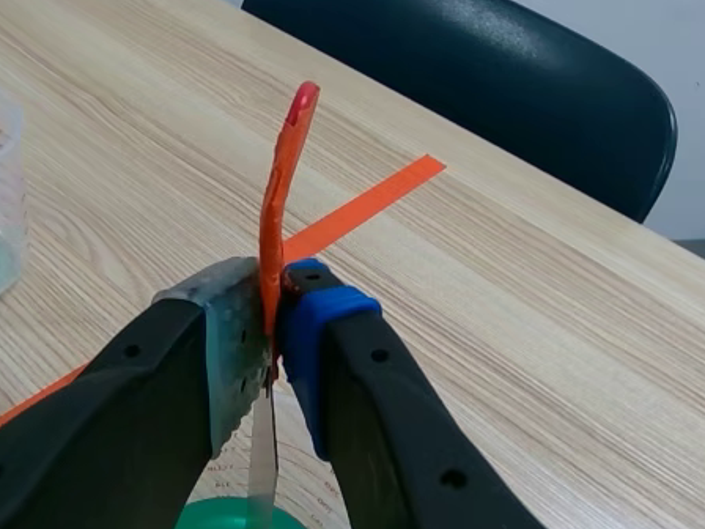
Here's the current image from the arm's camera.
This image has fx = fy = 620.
Need depth of the point at (466, 317) from the camera. Tell me briefly.

Roughly 0.363 meters.

Which of the two, the point at (199, 48) or the point at (136, 107), is further from the camera? Tell me briefly.

The point at (199, 48) is deeper.

The point at (183, 63) is how far from the camera? Tell me briefly.

It's roughly 0.513 meters from the lens.

Can you tell how far the point at (636, 528) is from the camera? Tell me briefly.

Roughly 0.286 meters from the viewpoint.

Tell me how far into the scene the point at (672, 414) sits, measured from the camera. Tell me briefly.

Close to 0.341 meters.

how far is it the point at (466, 317) to the point at (136, 107)
Tell me briefly.

It comes to 0.285 meters.

If I'm looking through this camera, how far away is the point at (471, 175)? Tell me briefly.

Maybe 0.473 meters.

